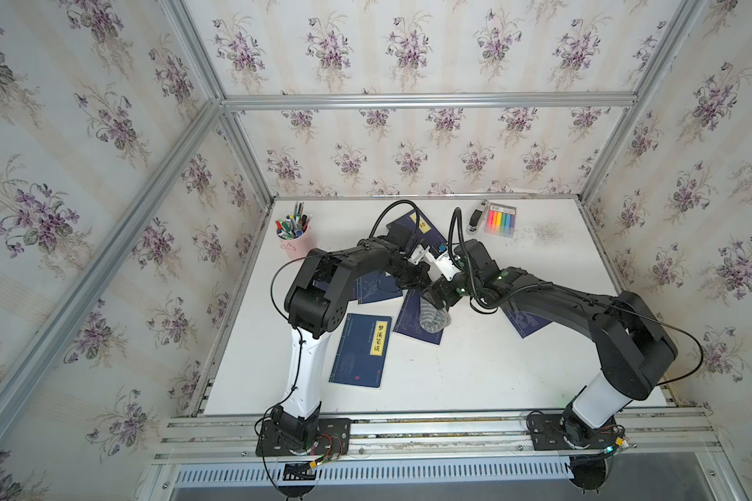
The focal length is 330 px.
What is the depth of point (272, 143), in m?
1.098
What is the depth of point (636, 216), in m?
1.031
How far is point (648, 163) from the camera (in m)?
0.974
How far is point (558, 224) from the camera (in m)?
1.163
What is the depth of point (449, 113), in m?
1.050
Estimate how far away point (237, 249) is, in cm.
108.4
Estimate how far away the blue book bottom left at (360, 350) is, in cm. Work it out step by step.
Real size: about 17.9 cm
Endpoints: (354, 385), (366, 315)
Size in the image = sqrt((366 - 354)^2 + (385 - 315)^2) = 71 px
Depth = focal length * real size / size in the image = 330 * 17.9 / 71 = 83.2 cm
